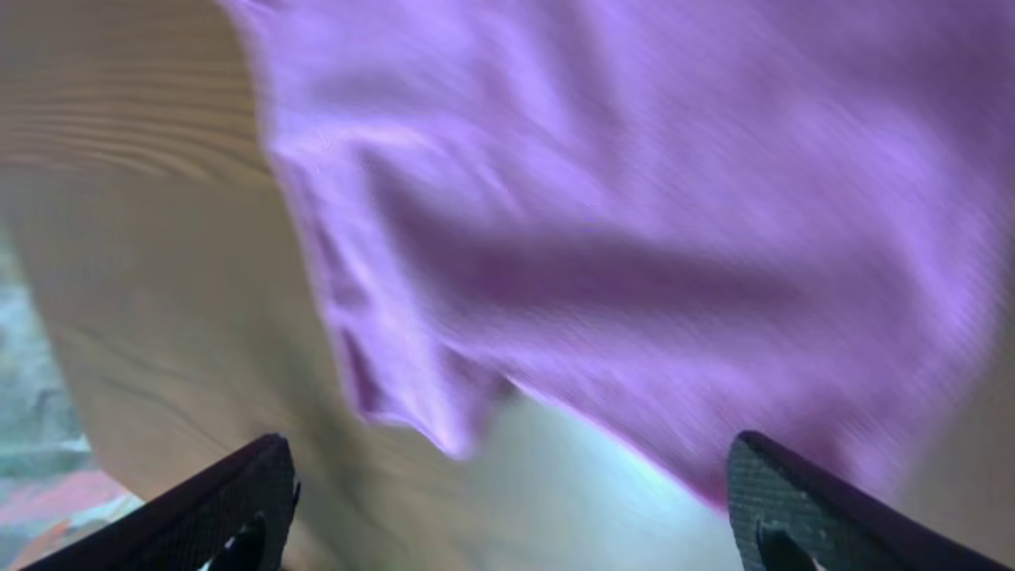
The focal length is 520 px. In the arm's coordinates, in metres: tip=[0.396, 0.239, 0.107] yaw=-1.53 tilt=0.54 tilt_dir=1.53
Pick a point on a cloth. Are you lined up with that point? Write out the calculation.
Cloth: at (651, 203)
Spot straight below the gripper: (670, 275)
Gap right in the picture: about -0.010 m
Gap up in the picture: about 0.025 m
Picture right, in the arm's axes = (cos(yaw), sin(yaw)) = (cos(-1.53), sin(-1.53)) = (0.041, -0.999)
Picture up, in the arm's axes = (-sin(yaw), cos(yaw)) = (0.999, 0.041)
Move = gap right * picture right + gap up * picture up = -0.010 * (0.041, -0.999) + 0.025 * (0.999, 0.041) = (0.025, 0.011) m
Target = tip + move = (0.396, 0.239) + (0.025, 0.011) = (0.421, 0.250) m
Distance to move = sqrt(0.025^2 + 0.011^2) = 0.027 m
Lined up (within 0.02 m)? 0.027 >= 0.02, so no
